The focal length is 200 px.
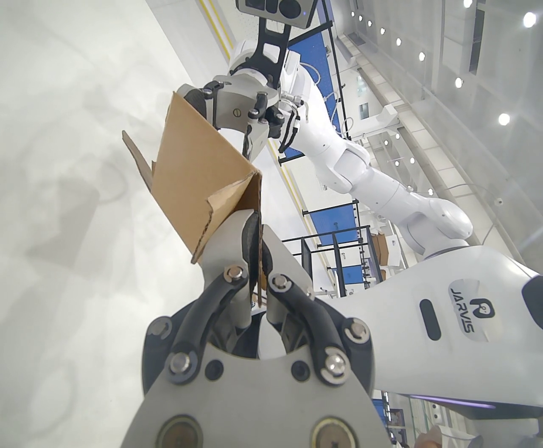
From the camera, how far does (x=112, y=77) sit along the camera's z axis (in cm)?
29.4

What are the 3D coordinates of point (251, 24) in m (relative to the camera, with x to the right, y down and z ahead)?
(-0.085, -2.199, 2.079)

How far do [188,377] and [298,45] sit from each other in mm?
3012

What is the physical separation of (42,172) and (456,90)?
18.248ft

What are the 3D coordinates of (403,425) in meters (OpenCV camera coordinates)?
(2.405, 3.317, 3.054)

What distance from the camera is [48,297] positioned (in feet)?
0.616

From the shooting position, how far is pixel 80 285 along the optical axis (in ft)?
0.711

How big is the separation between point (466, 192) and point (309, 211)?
305.5 cm

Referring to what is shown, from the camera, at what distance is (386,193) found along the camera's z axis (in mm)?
466

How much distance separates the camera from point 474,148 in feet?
11.052

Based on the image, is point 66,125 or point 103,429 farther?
point 66,125

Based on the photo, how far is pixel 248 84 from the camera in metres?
0.208

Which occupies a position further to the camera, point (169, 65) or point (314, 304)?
point (169, 65)

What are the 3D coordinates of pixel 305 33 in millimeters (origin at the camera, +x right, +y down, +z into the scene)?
(488, -2077, 2055)

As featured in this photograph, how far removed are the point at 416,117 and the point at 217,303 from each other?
6.282m

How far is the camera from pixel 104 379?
21.7cm

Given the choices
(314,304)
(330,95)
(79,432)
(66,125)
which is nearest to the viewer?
(314,304)

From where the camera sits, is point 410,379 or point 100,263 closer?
point 100,263

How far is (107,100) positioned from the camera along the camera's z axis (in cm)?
28.3

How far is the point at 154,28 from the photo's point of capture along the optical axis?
0.394 metres

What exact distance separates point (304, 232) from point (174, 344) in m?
4.031

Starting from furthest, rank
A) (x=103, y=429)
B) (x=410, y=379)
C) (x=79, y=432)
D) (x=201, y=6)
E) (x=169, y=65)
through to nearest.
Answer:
(x=201, y=6)
(x=169, y=65)
(x=410, y=379)
(x=103, y=429)
(x=79, y=432)

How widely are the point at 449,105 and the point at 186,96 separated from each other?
221.68 inches
